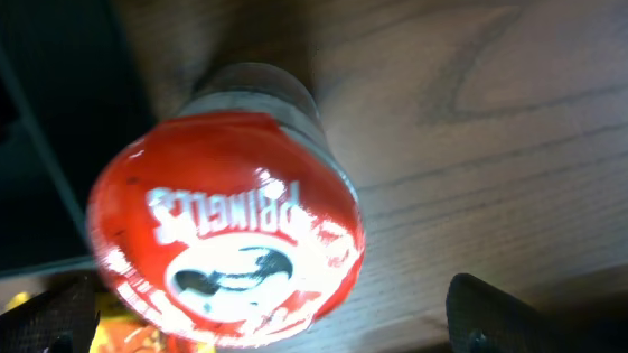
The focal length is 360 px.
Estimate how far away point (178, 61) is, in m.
0.17
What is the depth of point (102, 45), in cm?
16.3
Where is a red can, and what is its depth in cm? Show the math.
Location: (226, 231)
Edge pixels: (158, 126), (313, 319)
Size in pixels = sqrt((313 - 158)^2 + (319 - 126)^2) = 248 px
Real size: about 6.2 cm
Distance = focal length * real size / size in pixels = 360 * 6.2 / 248 = 9.0 cm
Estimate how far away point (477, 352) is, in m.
0.08
